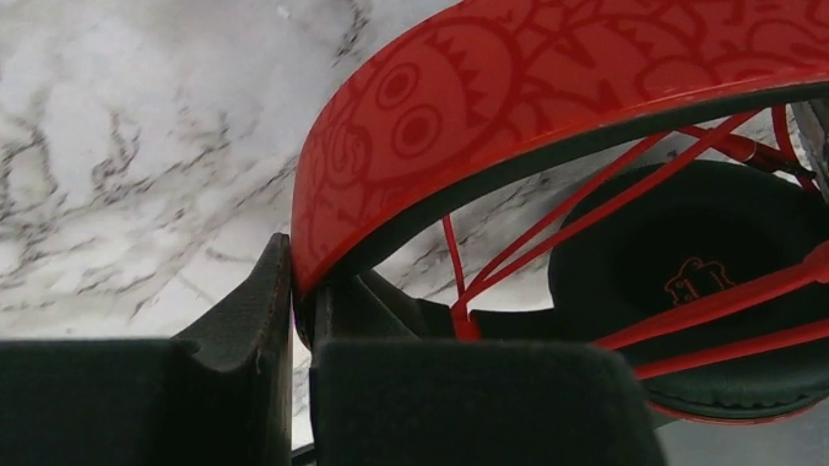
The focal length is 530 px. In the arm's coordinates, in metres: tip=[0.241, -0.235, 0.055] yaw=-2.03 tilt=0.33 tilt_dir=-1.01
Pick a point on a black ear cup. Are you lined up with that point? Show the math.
Black ear cup: at (727, 223)
Where the gripper would land: (293, 166)
Error right in the image: about 0.130 m
Error up in the image: about -0.004 m
Image right, in the arm's axes = (cos(yaw), sin(yaw)) = (cos(-2.03), sin(-2.03)) = (-0.443, -0.896)
Image up, in the arm's axes = (-sin(yaw), cos(yaw)) = (0.896, -0.443)
Move = error right * image right + error up * image up = 0.130 * (-0.443, -0.896) + (-0.004) * (0.896, -0.443) = (-0.061, -0.115) m
New position = tip + move = (0.241, -0.235) + (-0.061, -0.115) = (0.180, -0.350) m
Distance to move = sqrt((-0.061)^2 + (-0.115)^2) = 0.130 m
Lined up (within 0.02 m)? 0.130 >= 0.02, so no
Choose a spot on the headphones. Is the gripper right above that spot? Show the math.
Headphones: at (648, 42)
Where the gripper would land: (293, 166)
Error right in the image: about 0.043 m
Error up in the image: about 0.074 m
Image right, in the arm's axes = (cos(yaw), sin(yaw)) = (cos(-2.03), sin(-2.03)) = (-0.443, -0.896)
Image up, in the arm's axes = (-sin(yaw), cos(yaw)) = (0.896, -0.443)
Move = error right * image right + error up * image up = 0.043 * (-0.443, -0.896) + 0.074 * (0.896, -0.443) = (0.047, -0.071) m
New position = tip + move = (0.241, -0.235) + (0.047, -0.071) = (0.288, -0.306) m
Distance to move = sqrt(0.047^2 + (-0.071)^2) = 0.085 m
Lined up (within 0.02 m)? 0.085 >= 0.02, so no
